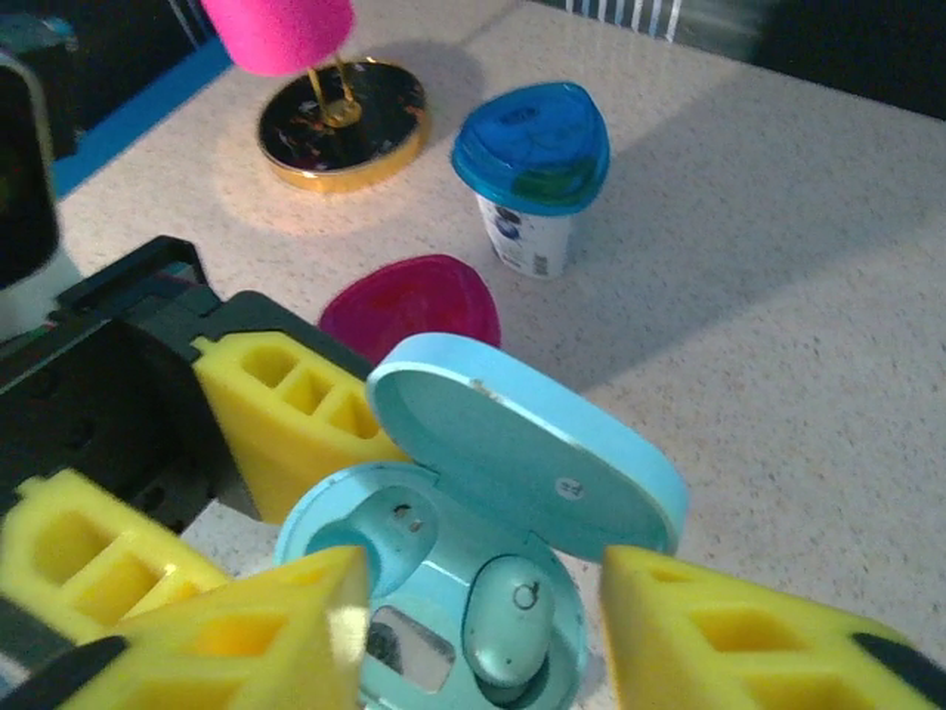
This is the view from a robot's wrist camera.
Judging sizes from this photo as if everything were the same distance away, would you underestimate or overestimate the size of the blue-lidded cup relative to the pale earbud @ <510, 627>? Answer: Underestimate.
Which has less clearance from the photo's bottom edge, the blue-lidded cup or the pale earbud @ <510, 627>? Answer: The pale earbud.
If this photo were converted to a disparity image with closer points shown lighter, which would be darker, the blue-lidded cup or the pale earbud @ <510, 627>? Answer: The blue-lidded cup.
